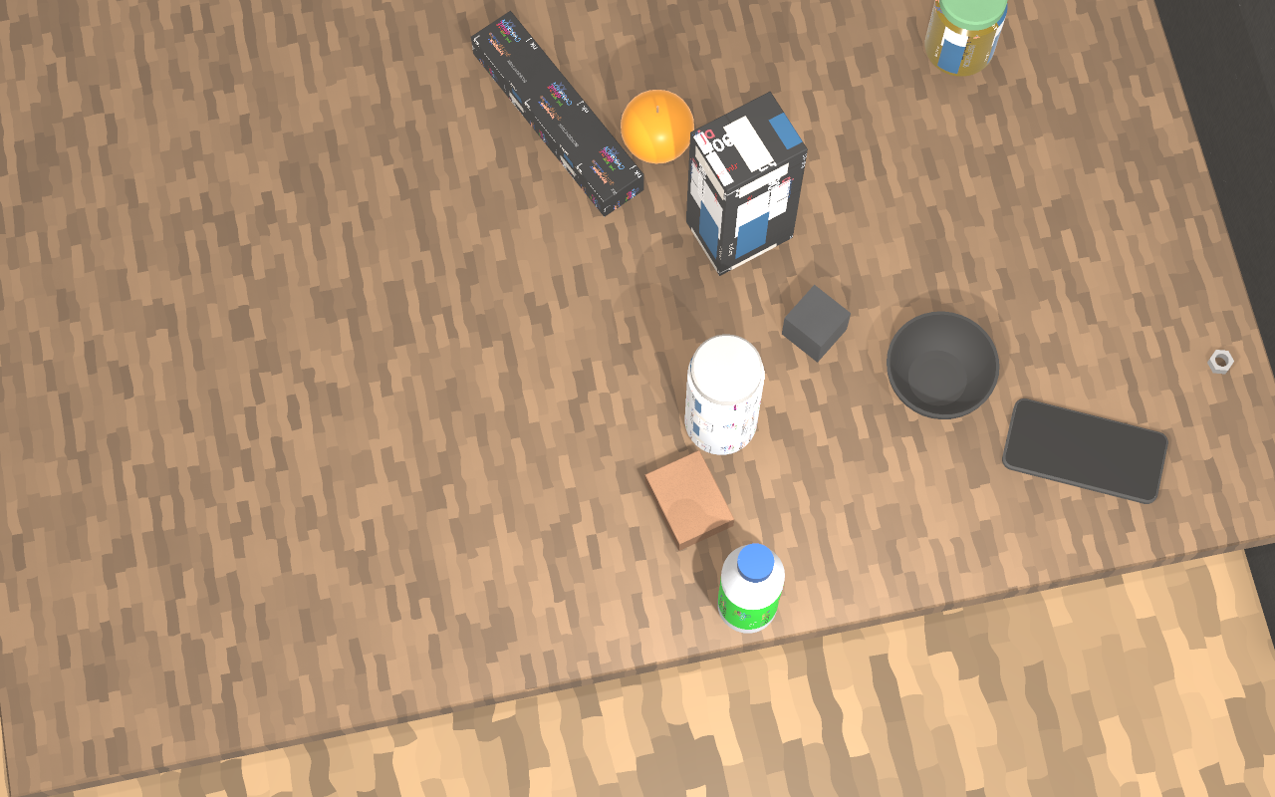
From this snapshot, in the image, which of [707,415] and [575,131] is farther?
[575,131]

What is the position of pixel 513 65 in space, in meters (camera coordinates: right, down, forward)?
(-0.116, -0.313, 2.075)

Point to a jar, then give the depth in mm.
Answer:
[723,394], 1851 mm

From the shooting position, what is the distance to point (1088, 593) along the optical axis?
2.576 metres

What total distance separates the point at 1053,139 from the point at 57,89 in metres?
0.949

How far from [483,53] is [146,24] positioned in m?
0.334

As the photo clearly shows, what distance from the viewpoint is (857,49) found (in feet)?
6.959

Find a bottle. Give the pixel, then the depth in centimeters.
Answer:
(750,588), 182.3 centimeters

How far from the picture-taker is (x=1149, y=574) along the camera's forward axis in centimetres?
258.3

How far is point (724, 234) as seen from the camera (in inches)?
76.91

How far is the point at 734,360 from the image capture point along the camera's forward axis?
186.0 centimetres

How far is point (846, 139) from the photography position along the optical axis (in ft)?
6.860

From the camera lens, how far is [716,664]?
2550 mm

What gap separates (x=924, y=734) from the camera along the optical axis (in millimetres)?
2524

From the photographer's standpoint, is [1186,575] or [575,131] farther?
[1186,575]

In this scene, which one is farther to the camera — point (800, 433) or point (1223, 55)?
point (1223, 55)

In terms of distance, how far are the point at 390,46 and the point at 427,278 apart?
0.243m

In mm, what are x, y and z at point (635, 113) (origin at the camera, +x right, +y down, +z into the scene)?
(-2, -263, 2036)

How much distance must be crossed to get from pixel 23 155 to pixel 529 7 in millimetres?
501
